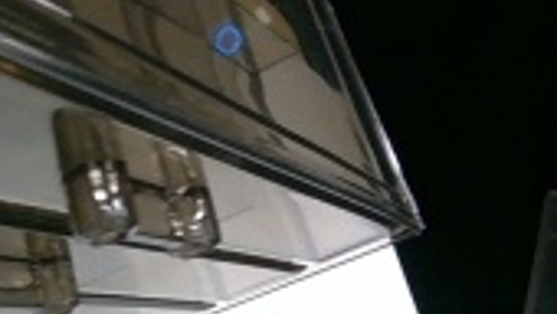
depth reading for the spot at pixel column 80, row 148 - 95 mm
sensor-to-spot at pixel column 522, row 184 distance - 1286 mm
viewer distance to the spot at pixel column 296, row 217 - 158 mm
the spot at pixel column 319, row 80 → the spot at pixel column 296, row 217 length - 76 mm
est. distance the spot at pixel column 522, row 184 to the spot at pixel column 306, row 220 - 1194 mm
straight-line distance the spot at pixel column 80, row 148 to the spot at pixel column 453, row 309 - 1240 mm
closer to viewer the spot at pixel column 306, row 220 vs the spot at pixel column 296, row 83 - the spot at pixel column 306, row 220
